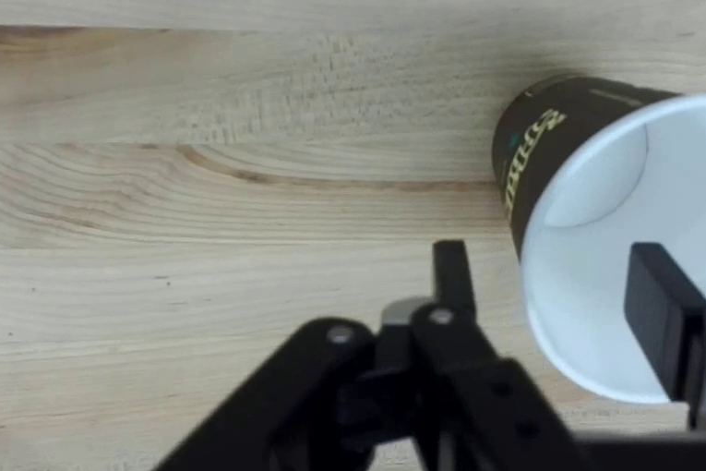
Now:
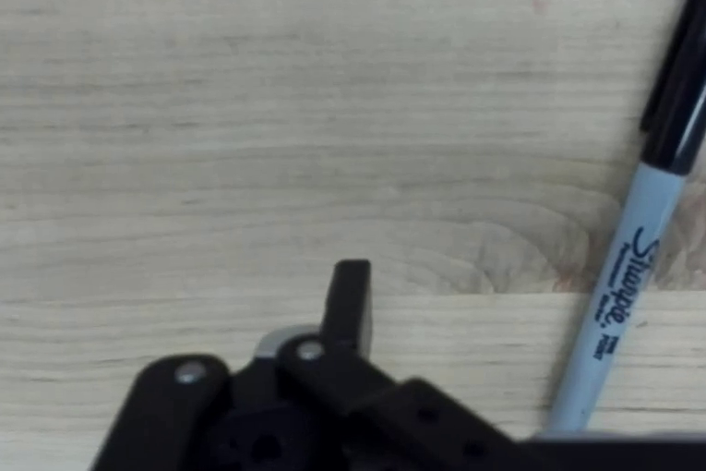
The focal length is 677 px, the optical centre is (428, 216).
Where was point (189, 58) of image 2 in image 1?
out of view
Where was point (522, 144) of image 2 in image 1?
out of view
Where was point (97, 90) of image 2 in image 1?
out of view
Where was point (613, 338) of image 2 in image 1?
out of view
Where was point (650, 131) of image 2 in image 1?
out of view
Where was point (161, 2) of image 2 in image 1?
out of view
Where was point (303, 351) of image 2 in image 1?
on the gripper
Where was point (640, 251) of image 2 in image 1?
out of view
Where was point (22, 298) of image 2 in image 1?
out of view
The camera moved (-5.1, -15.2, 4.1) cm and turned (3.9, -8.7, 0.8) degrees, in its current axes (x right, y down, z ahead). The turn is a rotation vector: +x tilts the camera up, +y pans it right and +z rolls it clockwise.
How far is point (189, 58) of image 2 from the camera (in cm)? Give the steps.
Same point in image 1: out of view, so can't triangulate
Estimated depth ≈ 17.1 cm
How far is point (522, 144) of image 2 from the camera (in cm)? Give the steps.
Same point in image 1: out of view, so can't triangulate
Estimated depth ≈ 17.6 cm
